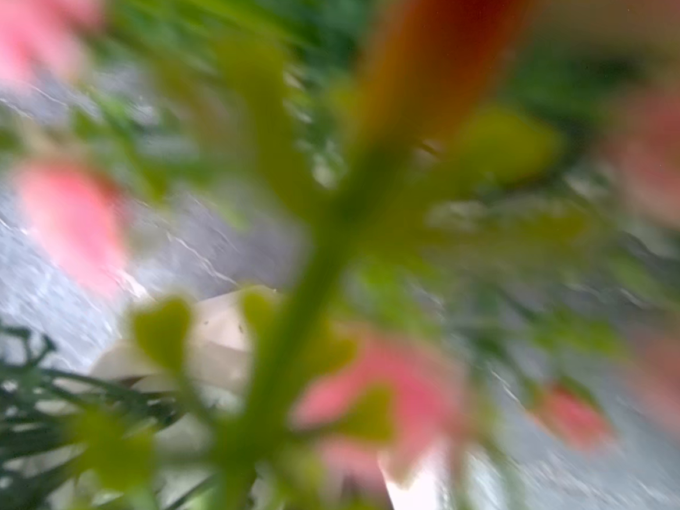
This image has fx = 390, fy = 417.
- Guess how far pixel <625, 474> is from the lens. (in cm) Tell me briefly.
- 14.6 centimetres, roughly.
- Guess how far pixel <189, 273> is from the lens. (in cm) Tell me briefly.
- About 16.7 centimetres.
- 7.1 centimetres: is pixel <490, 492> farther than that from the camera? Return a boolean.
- True
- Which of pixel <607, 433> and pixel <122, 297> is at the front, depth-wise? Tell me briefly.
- The nearer one is pixel <607, 433>.
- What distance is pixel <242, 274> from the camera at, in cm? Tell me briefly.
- It's roughly 16.4 centimetres from the lens.
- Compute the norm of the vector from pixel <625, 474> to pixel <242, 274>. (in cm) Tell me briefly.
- It comes to 16.4 centimetres.
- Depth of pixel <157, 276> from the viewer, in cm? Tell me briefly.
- About 17.0 centimetres from the camera.
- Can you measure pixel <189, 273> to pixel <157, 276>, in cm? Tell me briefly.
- The distance is about 1.6 centimetres.
